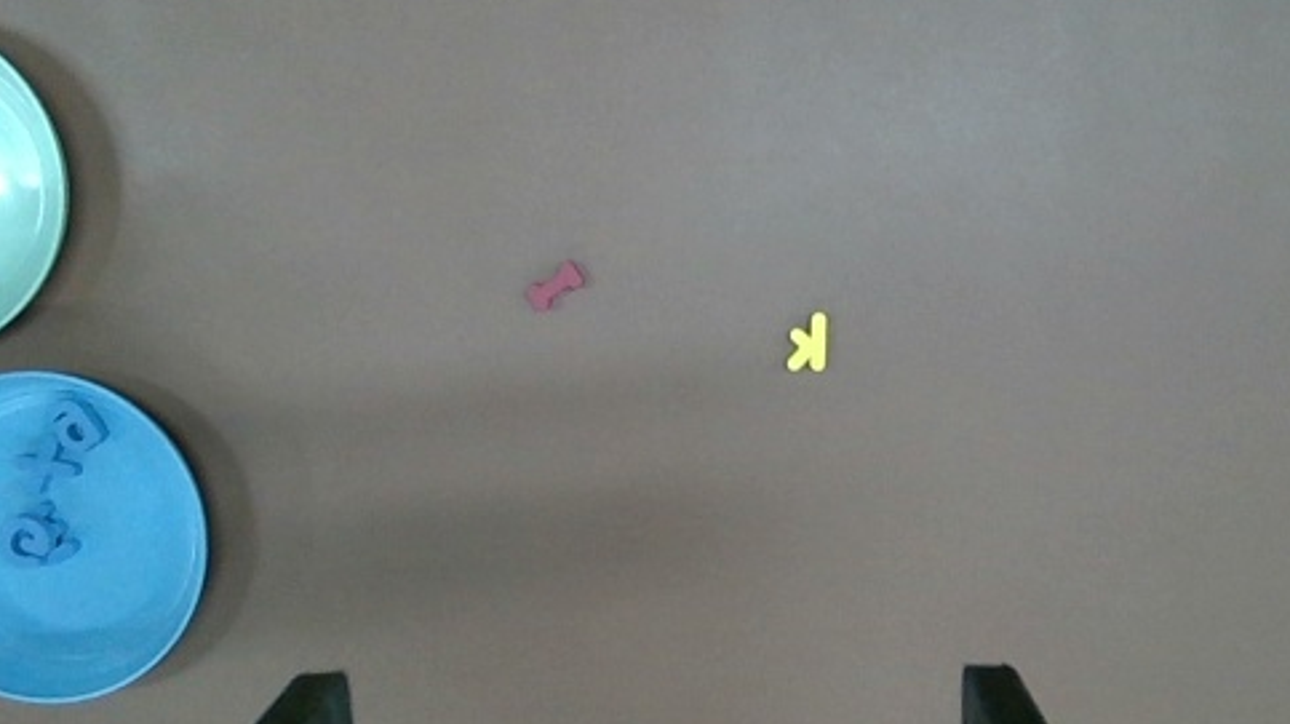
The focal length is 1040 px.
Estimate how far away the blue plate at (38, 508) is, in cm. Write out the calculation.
Physical size ~ 19.8 cm
Edge pixels: (41, 372), (41, 701)
Size in the image = 701 - 372 = 329 px
Depth = focal length * physical size / size in the image = 1040 * 19.8 / 329 = 62.6 cm
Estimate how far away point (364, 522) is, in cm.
61.9
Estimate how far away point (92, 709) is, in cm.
63.5
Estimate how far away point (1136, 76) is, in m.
0.583
